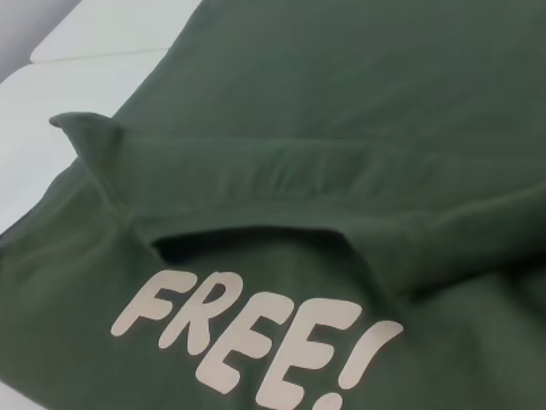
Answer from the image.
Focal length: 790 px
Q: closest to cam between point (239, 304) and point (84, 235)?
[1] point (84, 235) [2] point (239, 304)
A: 2
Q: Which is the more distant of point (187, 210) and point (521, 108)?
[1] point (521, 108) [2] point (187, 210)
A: 2
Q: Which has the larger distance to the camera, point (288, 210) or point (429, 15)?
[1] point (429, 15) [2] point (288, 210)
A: 1
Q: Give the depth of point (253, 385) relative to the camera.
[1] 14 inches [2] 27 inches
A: 1
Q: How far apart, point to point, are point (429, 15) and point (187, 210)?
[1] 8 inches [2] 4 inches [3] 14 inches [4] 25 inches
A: 1
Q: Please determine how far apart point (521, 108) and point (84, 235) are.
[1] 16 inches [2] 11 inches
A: 2
